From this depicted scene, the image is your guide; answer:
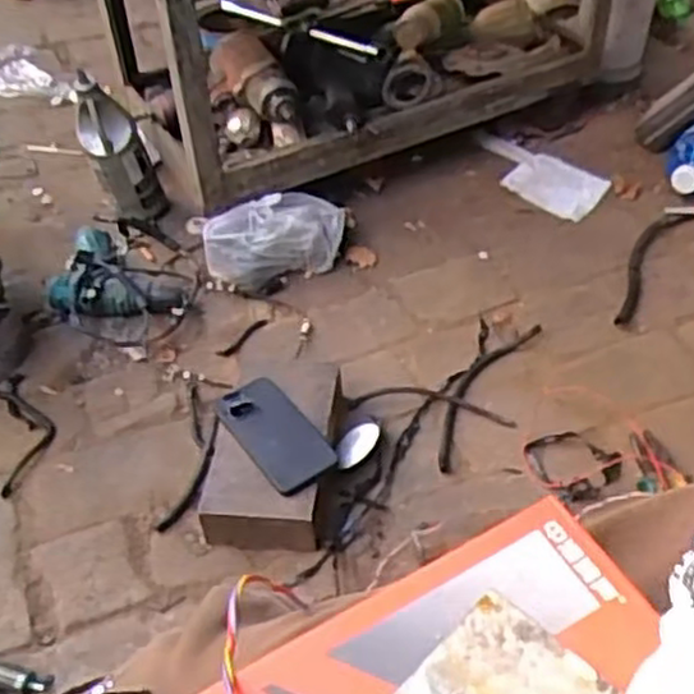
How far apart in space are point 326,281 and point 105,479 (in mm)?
393

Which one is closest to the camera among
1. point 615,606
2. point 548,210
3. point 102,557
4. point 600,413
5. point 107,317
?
point 615,606

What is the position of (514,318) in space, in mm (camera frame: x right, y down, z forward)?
(216, -36, 1148)

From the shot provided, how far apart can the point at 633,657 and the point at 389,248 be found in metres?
0.970

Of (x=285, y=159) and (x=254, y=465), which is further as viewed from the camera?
(x=285, y=159)

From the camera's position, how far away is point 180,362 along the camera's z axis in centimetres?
109.9

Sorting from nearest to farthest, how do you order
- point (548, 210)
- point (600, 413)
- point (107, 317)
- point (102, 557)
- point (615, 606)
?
point (615, 606)
point (102, 557)
point (600, 413)
point (107, 317)
point (548, 210)

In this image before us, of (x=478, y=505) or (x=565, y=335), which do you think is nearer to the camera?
(x=478, y=505)

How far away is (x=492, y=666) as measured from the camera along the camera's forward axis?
0.965 feet

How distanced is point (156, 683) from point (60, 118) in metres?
1.205

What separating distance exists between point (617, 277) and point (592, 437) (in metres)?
0.289

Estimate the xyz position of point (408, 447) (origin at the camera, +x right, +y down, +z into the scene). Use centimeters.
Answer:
(6.9, 11.3, 100.7)

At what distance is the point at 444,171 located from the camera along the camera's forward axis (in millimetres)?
1323

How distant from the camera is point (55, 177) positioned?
1.325 metres

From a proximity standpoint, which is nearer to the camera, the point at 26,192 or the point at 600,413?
the point at 600,413

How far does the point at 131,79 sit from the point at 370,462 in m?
0.644

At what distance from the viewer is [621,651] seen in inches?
11.58

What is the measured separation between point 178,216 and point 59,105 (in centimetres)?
36.1

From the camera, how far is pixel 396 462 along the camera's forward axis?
3.262ft

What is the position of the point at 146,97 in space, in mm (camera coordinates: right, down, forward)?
(-277, -344, 1218)

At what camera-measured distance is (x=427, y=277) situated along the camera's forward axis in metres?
1.198

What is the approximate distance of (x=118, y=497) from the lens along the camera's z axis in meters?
0.967

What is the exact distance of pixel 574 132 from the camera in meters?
1.390
